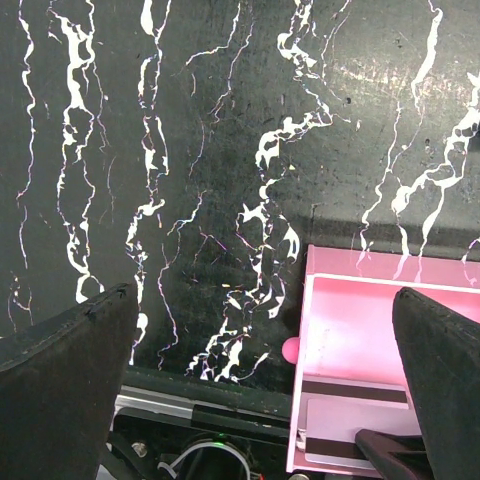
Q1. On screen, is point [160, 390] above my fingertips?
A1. No.

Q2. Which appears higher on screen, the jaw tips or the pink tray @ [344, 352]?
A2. The jaw tips are higher in the frame.

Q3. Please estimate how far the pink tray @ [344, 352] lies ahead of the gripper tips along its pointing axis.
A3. Close to 7.7 centimetres.

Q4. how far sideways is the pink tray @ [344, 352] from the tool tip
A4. 6.4 centimetres right, more or less.

